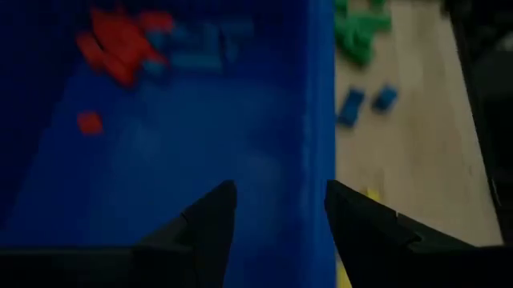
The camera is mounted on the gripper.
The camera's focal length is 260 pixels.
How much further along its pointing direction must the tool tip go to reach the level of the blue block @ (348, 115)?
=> About 32.1 centimeters
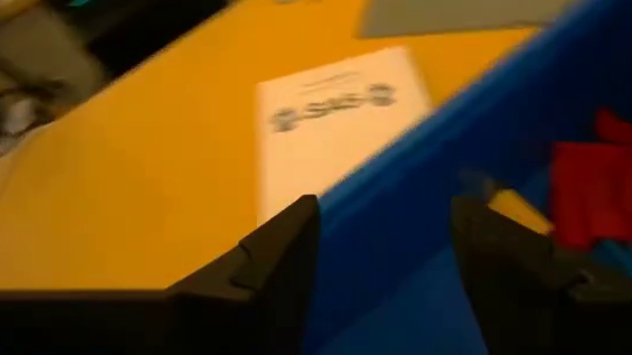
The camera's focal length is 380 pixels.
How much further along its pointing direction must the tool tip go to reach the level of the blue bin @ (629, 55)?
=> About 29.5 centimeters
